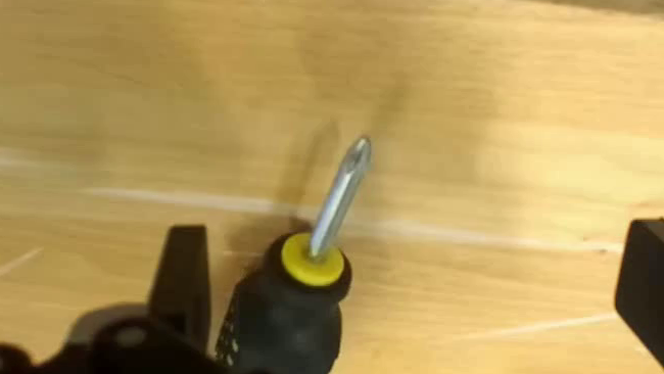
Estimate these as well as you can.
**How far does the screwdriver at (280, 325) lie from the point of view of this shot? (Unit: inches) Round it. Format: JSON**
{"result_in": 8}

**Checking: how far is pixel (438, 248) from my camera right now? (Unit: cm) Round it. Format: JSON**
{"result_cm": 24}

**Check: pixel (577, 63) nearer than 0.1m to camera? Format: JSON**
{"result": false}

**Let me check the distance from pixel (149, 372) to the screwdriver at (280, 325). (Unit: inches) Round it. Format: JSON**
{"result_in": 5}

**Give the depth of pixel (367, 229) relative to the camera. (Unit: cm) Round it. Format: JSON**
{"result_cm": 23}

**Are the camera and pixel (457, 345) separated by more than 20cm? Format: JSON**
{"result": true}

